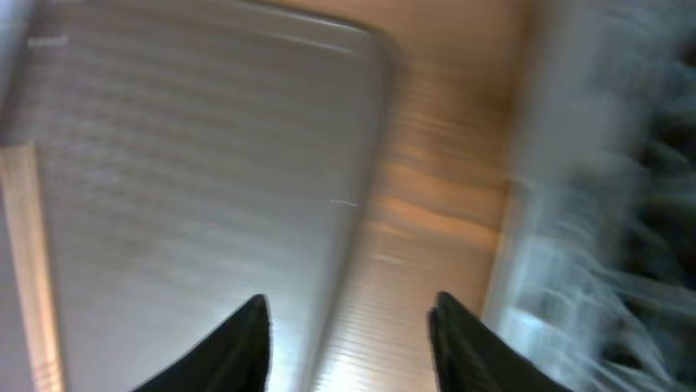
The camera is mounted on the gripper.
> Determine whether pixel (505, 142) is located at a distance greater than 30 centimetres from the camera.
no
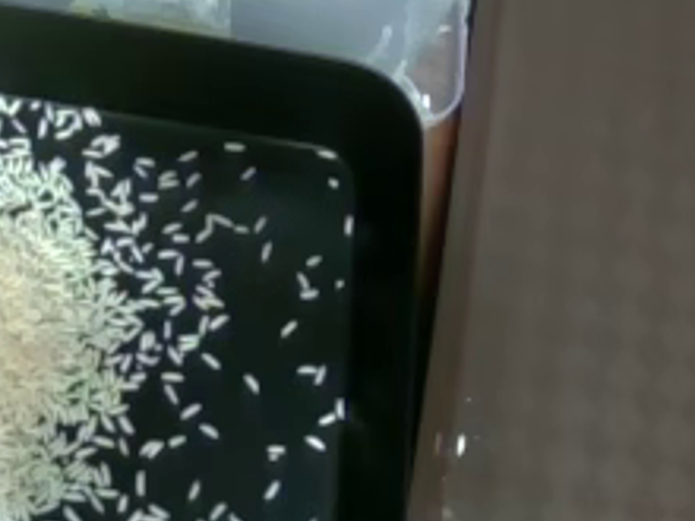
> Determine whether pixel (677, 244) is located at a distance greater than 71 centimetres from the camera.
no
